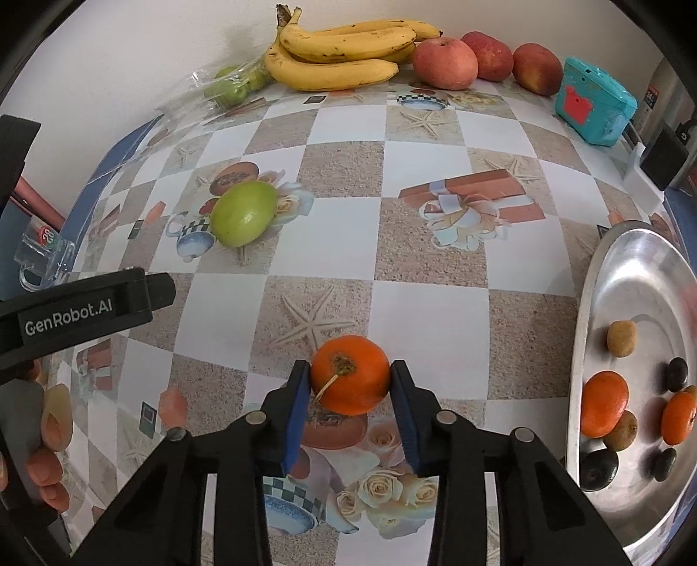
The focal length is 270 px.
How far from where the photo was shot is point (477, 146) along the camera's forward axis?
171 millimetres

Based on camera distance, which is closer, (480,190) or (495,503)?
(495,503)

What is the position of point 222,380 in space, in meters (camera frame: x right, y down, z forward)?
(-0.075, 0.049, 0.144)

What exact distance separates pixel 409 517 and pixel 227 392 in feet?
0.410

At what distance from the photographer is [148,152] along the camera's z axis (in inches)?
11.20

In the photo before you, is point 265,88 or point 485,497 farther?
point 265,88

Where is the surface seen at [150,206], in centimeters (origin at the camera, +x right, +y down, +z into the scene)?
(-21.9, -10.4, 22.5)

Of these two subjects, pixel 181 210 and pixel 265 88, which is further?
pixel 265 88

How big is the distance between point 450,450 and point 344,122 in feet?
0.812

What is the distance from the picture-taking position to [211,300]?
0.542 feet

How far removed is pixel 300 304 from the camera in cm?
15.2

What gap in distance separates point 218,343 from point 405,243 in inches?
5.14

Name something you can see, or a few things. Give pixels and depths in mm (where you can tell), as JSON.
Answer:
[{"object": "shiny metal tray", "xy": [586, 301]}, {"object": "green fruit", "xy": [244, 213], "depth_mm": 149}, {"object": "round orange", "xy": [351, 380], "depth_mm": 104}]

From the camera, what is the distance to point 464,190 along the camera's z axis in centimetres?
15.9

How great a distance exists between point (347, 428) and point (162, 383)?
13.4cm

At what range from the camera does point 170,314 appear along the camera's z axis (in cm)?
16.9

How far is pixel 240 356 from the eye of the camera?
0.148 m

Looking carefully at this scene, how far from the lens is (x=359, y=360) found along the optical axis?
0.108 metres
